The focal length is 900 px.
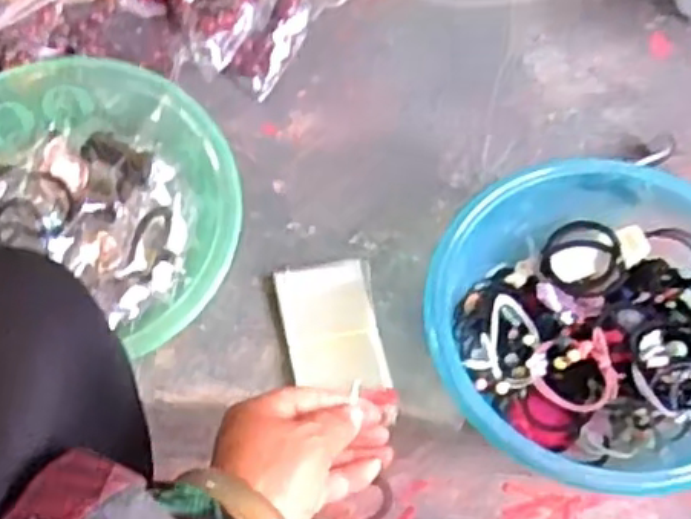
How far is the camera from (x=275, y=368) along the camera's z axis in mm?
648

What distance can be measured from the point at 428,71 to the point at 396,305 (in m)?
0.207

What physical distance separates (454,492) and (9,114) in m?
0.490

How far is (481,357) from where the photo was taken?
25.42 inches

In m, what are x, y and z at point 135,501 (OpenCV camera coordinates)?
(-0.085, 0.099, 0.352)

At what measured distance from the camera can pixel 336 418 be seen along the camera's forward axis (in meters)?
0.440

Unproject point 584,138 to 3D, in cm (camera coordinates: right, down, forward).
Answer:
(18.3, -9.3, 75.5)

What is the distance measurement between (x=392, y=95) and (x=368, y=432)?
350 millimetres

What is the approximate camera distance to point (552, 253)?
2.222 feet

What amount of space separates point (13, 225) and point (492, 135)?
1.251 feet

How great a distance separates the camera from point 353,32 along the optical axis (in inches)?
30.23

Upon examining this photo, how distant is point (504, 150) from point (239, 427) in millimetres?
406

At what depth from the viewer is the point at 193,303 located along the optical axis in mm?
599

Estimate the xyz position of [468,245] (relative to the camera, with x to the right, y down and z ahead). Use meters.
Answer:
(0.082, -0.008, 0.640)

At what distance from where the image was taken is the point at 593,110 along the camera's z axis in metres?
0.768

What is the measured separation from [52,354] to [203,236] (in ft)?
0.803

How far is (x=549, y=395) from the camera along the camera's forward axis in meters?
0.637

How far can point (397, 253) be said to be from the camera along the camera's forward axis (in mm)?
695
